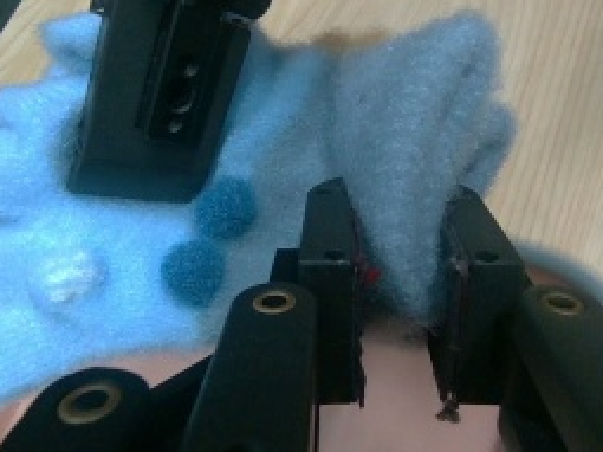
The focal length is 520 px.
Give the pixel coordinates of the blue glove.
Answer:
[79, 254]

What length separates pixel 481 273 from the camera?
70 mm

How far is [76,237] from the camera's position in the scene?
12.8cm

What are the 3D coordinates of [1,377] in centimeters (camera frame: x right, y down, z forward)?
(-7.1, 3.6, 12.8)

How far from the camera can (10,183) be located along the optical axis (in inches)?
4.72

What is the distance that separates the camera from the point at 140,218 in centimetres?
13.3

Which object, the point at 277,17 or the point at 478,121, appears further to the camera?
the point at 277,17

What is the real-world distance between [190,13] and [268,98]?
0.03 m

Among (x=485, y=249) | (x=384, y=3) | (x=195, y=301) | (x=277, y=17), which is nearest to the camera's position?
(x=485, y=249)

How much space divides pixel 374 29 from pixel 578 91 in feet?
0.38

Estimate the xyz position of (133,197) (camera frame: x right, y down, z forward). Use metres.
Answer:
(-0.042, -0.007, 0.131)

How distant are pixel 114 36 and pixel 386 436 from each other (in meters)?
0.18

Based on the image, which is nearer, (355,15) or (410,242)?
(410,242)

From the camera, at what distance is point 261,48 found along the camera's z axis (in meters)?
0.13

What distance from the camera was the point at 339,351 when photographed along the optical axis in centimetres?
7.2

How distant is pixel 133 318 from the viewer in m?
0.13

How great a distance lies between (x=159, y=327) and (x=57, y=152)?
47 millimetres

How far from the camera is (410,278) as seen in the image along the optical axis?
0.08 metres
